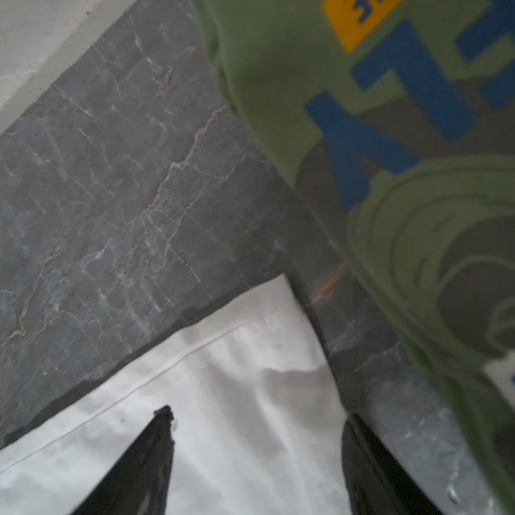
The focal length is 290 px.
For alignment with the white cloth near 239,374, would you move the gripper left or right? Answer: left
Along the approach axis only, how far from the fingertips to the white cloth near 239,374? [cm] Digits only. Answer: 3.1
